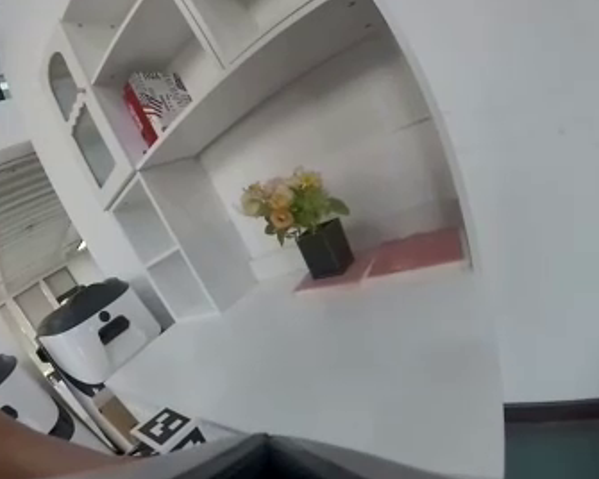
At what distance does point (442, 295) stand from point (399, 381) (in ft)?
0.62

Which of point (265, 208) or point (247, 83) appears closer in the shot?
point (265, 208)

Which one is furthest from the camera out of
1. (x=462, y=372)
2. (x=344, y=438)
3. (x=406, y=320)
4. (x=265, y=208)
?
(x=265, y=208)

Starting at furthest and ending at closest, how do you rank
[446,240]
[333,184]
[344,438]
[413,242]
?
[333,184]
[413,242]
[446,240]
[344,438]

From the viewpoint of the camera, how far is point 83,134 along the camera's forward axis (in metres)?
0.77

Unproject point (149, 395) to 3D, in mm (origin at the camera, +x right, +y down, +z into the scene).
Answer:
(-338, 337, 481)

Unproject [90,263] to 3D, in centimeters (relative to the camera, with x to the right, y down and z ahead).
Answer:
(-462.4, 32.2, 506.9)

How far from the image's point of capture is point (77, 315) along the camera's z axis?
0.93 m

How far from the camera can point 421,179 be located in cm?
63.6

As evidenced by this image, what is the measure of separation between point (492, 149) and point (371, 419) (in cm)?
59.1

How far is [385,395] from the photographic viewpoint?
0.27m

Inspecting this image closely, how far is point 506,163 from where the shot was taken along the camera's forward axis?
0.53 meters

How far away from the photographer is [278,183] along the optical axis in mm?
551

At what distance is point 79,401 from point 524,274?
6.039 feet

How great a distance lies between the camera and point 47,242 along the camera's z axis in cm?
375.4

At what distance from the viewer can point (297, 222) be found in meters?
0.53

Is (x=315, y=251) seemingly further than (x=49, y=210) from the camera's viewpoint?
No

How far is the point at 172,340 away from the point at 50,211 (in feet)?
12.59

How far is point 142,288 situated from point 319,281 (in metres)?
1.27

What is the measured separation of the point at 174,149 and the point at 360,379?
748mm

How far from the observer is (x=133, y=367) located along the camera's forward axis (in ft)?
2.27

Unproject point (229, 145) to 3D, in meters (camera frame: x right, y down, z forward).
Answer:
(-0.211, -0.298, 0.838)
